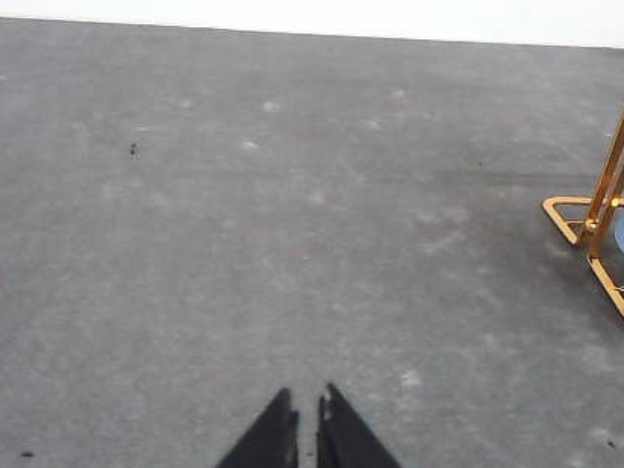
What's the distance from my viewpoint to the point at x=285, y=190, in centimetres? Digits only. 42.1
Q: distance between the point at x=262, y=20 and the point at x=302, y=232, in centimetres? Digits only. 37.0
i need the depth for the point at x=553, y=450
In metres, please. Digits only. 0.264
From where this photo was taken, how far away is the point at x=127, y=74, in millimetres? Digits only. 564
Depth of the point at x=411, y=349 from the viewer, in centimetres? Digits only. 30.7
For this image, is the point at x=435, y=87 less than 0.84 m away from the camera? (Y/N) Y
